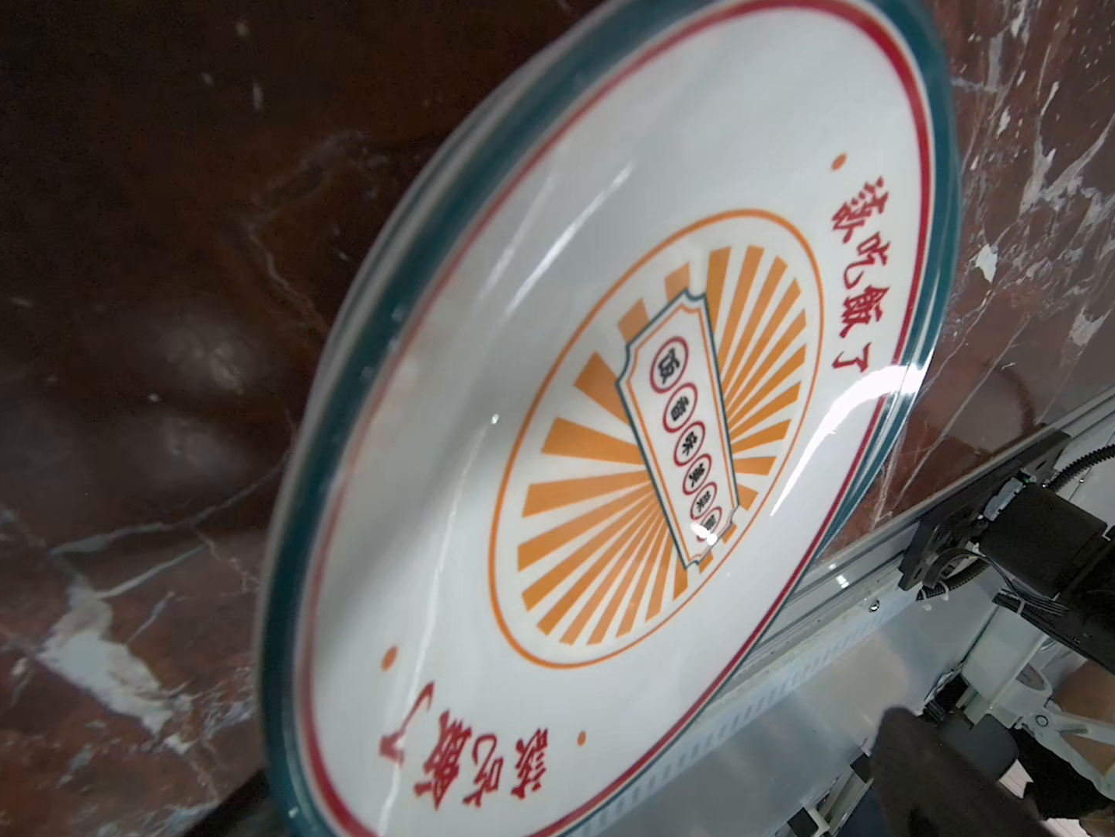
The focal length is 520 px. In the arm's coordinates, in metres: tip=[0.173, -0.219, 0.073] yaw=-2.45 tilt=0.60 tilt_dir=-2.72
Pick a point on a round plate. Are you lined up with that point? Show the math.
Round plate: at (627, 355)
Going straight down, the gripper lands at: (527, 601)
Error right in the picture ≈ 0.030 m
Error up in the picture ≈ 0.046 m
Picture right, in the arm's axes = (cos(yaw), sin(yaw)) = (cos(-2.45), sin(-2.45)) = (-0.770, -0.638)
Picture up, in the arm's axes = (-sin(yaw), cos(yaw)) = (0.638, -0.770)
Move = error right · picture right + error up · picture up = 0.030 · (-0.770, -0.638) + 0.046 · (0.638, -0.770) = (0.006, -0.055) m
Target = tip + move = (0.173, -0.219) + (0.006, -0.055) = (0.179, -0.274) m
Distance to move = √(0.006² + (-0.055)²) = 0.055 m
Lined up (within 0.02 m)? 0.055 ≥ 0.02, so no
